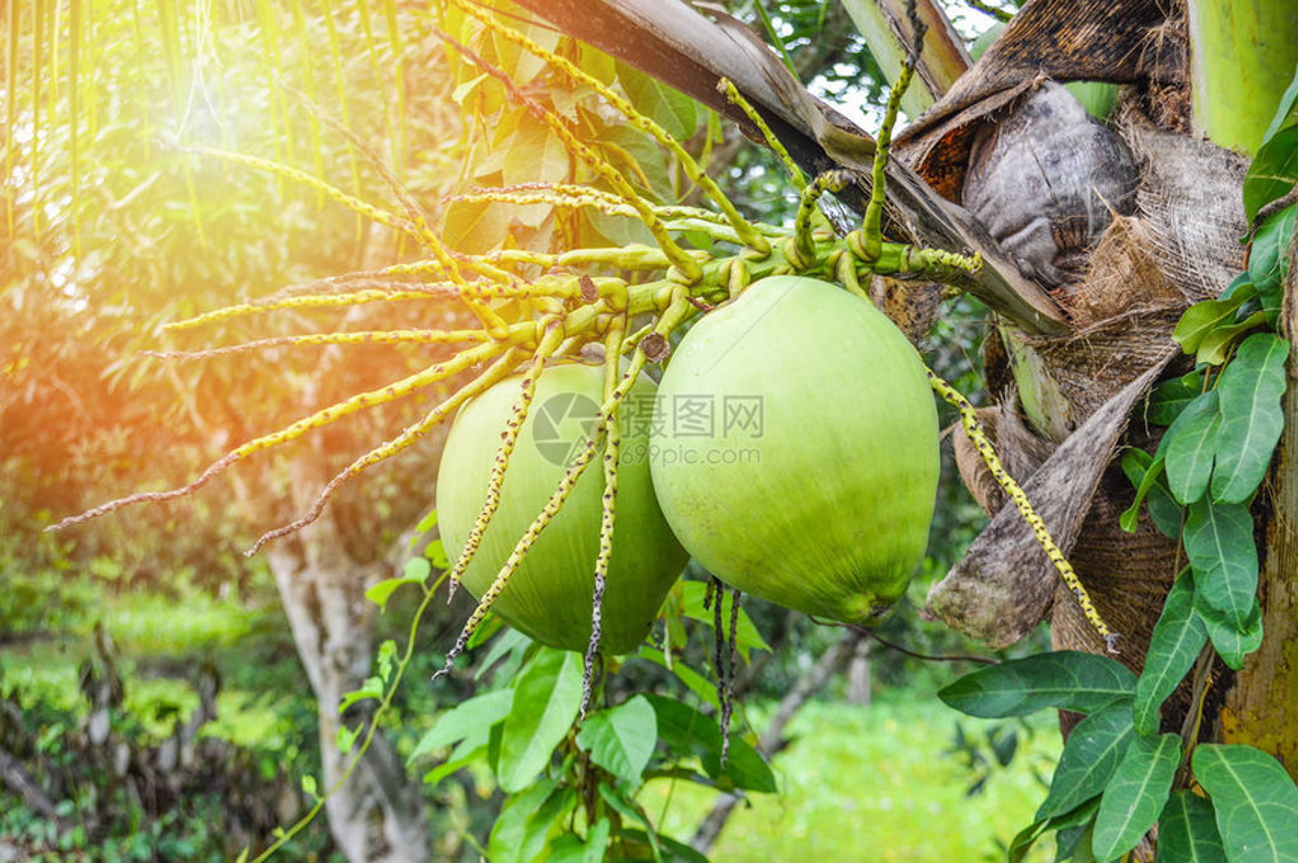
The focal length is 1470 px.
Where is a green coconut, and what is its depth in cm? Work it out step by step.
Location: (800, 448)
Opposite edges: (758, 282), (845, 620)
Apparent size = √((845 - 758)² + (620 - 282)²) = 349 px
Actual size ≈ 20.0 cm
Distance = focal length × actual size / apparent size = 1470 × 20.0 / 349 = 84.2 cm
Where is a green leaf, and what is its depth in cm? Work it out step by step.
Location: (1042, 685)
Opposite edges: (938, 696), (1134, 676)
Apparent size = √((1134 - 938)² + (696 - 676)²) = 197 px
Actual size ≈ 13.9 cm
Distance = focal length × actual size / apparent size = 1470 × 13.9 / 197 = 103.7 cm
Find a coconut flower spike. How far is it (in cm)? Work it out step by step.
Location: (607, 501)
Opposite edges: (583, 718), (619, 317)
Apparent size = √((619 - 583)² + (718 - 317)²) = 403 px
Actual size ≈ 23.9 cm
Distance = focal length × actual size / apparent size = 1470 × 23.9 / 403 = 87.2 cm
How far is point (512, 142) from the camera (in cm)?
121.9
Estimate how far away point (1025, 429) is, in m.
1.144
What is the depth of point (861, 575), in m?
0.851
